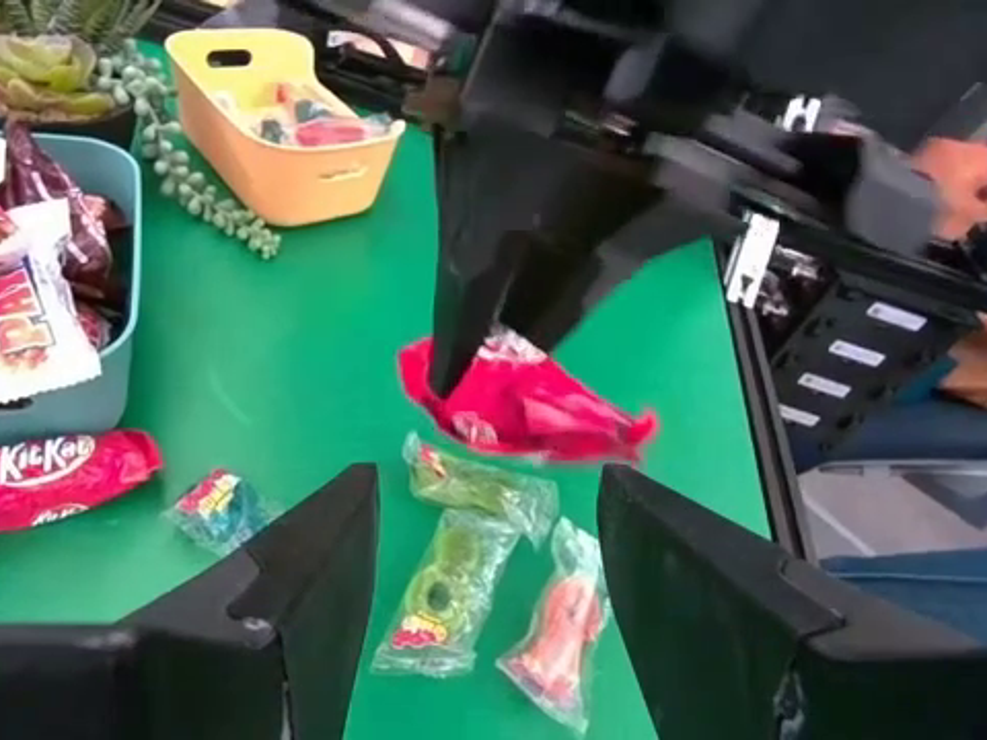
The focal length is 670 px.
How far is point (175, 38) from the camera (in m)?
0.415
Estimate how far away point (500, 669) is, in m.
0.240
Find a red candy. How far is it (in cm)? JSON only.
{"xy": [15, 486], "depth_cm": 22.6}
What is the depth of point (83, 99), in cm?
33.2
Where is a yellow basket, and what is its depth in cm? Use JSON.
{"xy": [303, 186], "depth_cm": 37.9}
